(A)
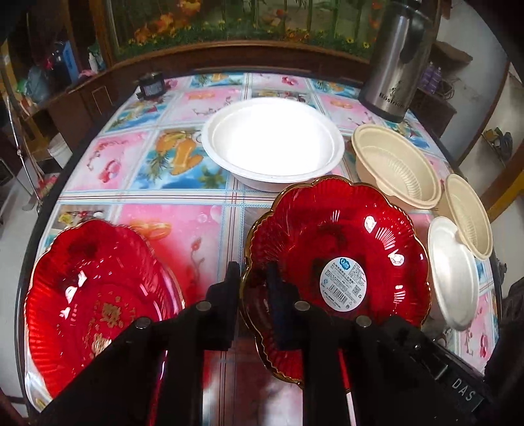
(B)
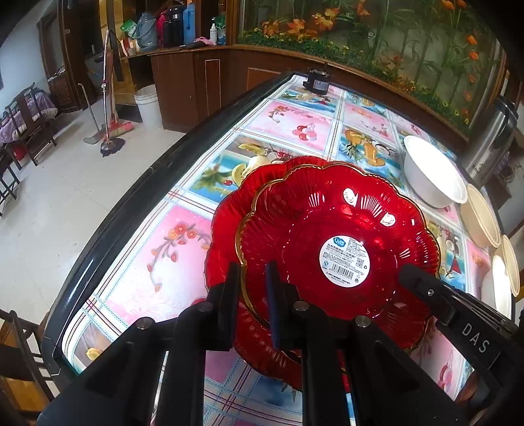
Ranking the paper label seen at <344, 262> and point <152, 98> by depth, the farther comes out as point <152, 98>.
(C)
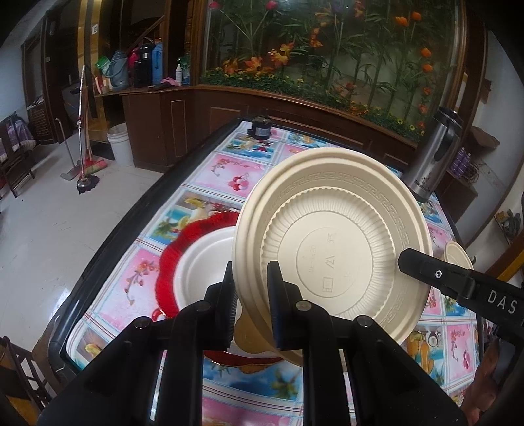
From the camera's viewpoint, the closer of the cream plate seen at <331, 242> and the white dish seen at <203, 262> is the cream plate.
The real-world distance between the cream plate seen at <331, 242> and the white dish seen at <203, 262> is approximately 0.129 m.
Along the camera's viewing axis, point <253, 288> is 0.098 m out.
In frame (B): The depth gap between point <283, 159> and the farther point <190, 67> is 0.781 m.
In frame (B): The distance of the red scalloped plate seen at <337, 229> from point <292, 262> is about 0.050 m.
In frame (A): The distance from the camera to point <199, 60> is 0.861 m.
